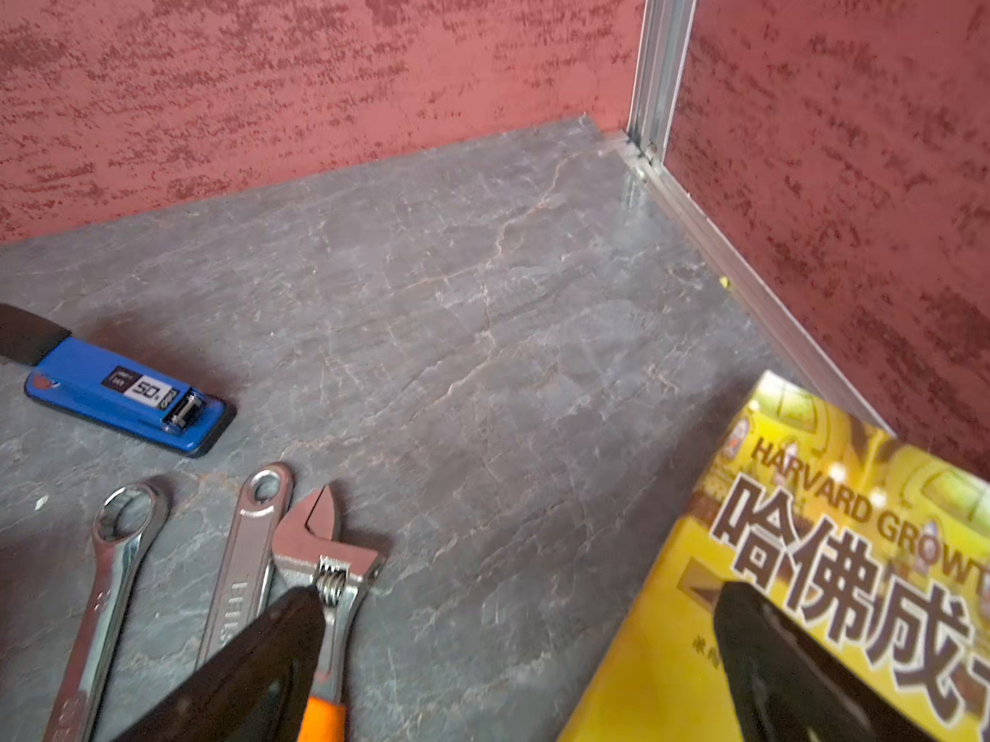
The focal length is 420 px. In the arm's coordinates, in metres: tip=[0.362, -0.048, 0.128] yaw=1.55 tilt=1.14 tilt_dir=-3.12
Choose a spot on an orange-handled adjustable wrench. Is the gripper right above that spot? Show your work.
Orange-handled adjustable wrench: at (328, 561)
Spot straight below the gripper: (535, 671)
Gap right in the picture ≈ -0.098 m
Gap up in the picture ≈ 0.040 m
Picture right, in the arm's axes = (cos(yaw), sin(yaw)) = (cos(1.55), sin(1.55)) = (0.021, 1.000)
Picture up, in the arm's axes = (-sin(yaw), cos(yaw)) = (-1.000, 0.021)
Move = gap right · picture right + gap up · picture up = -0.098 · (0.021, 1.000) + 0.040 · (-1.000, 0.021) = (-0.042, -0.097) m
Target = tip + move = (0.362, -0.048) + (-0.042, -0.097) = (0.320, -0.145) m
Length of the move = √((-0.042)² + (-0.097)²) = 0.106 m
Lined up (within 0.02 m)? 0.106 ≥ 0.02, so no
